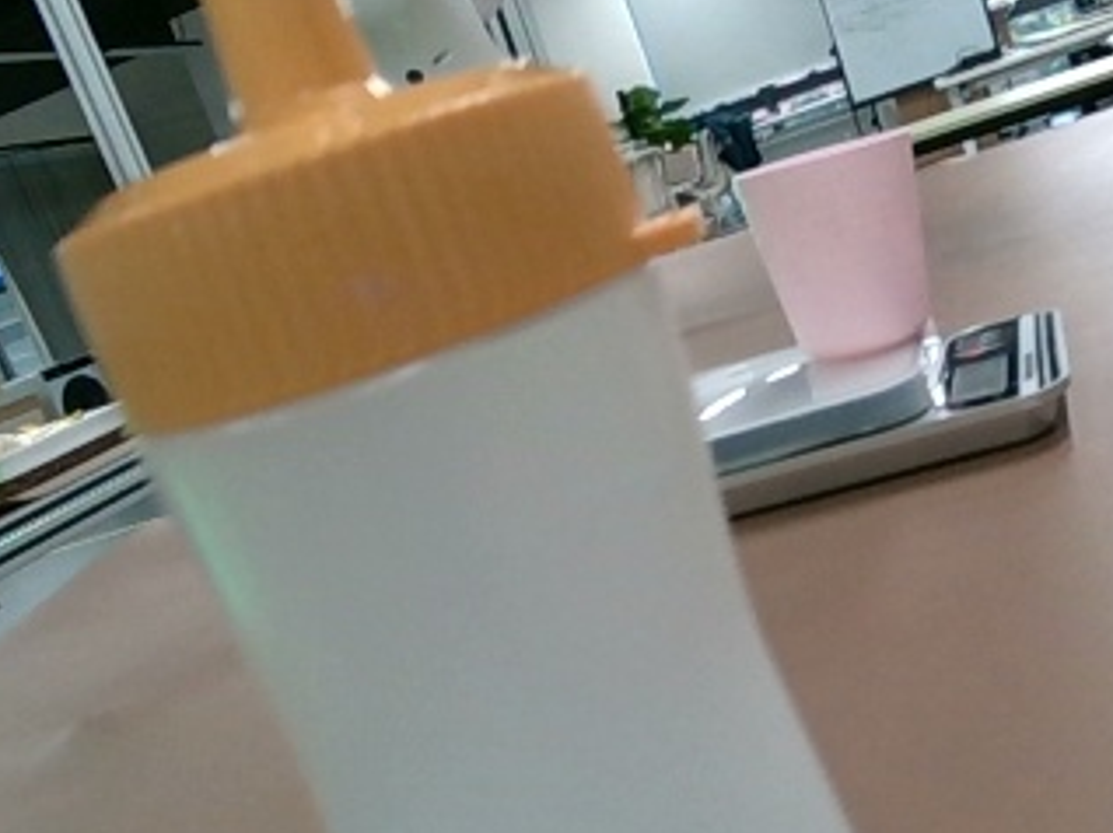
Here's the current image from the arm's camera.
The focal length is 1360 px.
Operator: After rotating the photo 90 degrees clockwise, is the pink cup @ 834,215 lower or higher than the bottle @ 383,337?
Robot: Lower
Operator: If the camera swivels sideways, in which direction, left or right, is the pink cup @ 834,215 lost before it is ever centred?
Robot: Left
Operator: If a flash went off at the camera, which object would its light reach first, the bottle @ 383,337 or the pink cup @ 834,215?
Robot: The bottle
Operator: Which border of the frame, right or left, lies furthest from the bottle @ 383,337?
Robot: Right
